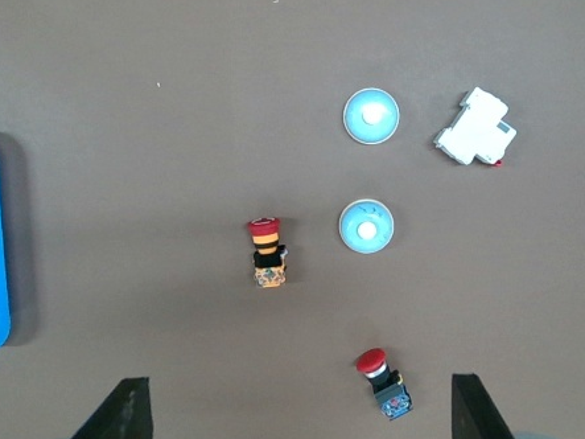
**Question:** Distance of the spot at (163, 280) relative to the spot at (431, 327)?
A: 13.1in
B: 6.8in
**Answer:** A: 13.1in

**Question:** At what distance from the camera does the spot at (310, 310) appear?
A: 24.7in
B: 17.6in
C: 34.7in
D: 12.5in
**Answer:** A: 24.7in

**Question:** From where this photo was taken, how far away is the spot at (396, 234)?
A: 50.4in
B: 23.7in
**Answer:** B: 23.7in

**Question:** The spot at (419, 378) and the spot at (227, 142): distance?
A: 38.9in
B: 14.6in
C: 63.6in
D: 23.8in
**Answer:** B: 14.6in

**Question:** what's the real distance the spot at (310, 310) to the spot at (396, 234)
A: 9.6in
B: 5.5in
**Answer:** B: 5.5in

